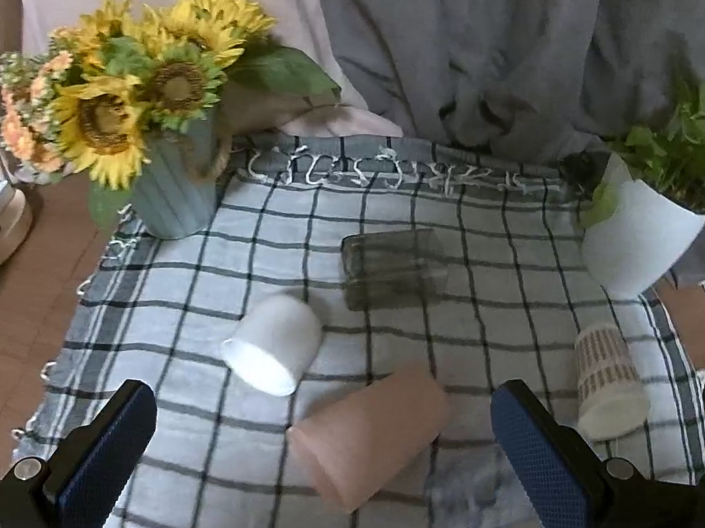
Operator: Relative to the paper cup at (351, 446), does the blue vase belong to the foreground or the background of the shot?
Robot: the background
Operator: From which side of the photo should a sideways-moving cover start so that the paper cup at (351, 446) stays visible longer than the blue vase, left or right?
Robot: left
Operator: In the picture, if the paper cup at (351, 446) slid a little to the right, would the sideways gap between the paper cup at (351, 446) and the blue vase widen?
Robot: yes
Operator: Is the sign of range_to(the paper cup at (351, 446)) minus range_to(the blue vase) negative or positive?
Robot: negative
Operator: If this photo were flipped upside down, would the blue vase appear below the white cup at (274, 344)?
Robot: yes
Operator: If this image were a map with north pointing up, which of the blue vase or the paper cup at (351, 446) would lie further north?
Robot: the blue vase
